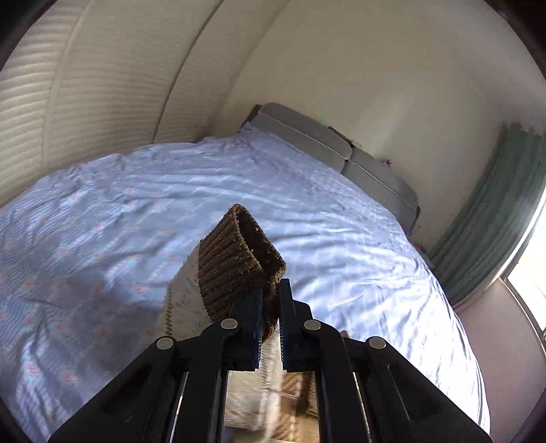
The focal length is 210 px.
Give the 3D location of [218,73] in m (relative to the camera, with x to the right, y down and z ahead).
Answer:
(-0.483, -1.350, 1.512)

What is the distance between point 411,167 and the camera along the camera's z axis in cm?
184.9

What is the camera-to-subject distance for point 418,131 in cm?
169.6

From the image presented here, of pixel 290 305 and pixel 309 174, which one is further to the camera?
pixel 309 174

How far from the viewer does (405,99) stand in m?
1.605

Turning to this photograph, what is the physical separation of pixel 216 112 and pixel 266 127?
733mm

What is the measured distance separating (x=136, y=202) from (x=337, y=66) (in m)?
2.200

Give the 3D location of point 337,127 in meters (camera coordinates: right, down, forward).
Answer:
(0.636, -0.944, 1.880)

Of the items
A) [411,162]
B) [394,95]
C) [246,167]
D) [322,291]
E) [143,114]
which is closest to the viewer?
[322,291]

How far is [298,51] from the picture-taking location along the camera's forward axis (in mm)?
1631

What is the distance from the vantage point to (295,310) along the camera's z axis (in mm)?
84

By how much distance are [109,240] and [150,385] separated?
329mm

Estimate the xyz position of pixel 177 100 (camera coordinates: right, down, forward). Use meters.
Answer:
(-0.714, -0.932, 1.288)

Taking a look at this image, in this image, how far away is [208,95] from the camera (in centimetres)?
163.1

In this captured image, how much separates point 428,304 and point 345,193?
0.871 meters

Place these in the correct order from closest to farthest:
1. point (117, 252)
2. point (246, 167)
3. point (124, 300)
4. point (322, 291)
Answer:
1. point (124, 300)
2. point (117, 252)
3. point (322, 291)
4. point (246, 167)

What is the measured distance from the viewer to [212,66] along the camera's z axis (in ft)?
4.455

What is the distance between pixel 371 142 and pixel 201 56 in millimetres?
1746

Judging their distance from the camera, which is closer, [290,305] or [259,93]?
[290,305]

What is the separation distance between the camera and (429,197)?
6.227 feet

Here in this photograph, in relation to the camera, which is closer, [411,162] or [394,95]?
[394,95]

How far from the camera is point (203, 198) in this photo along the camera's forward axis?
49.9cm
